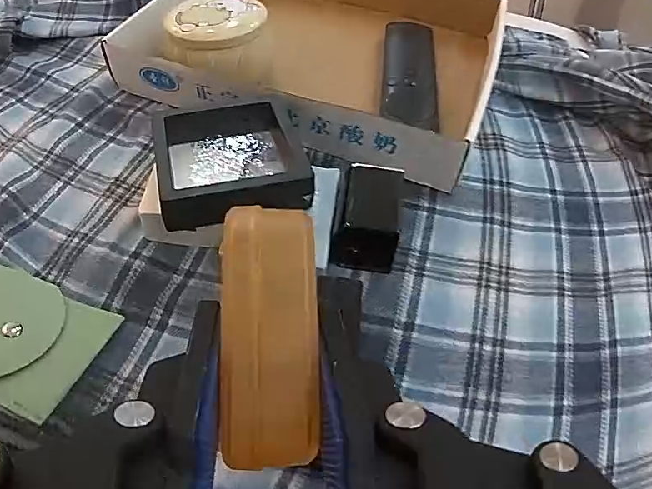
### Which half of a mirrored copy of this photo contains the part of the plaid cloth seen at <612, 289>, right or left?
left

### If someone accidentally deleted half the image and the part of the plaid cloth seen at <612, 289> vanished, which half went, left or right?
right

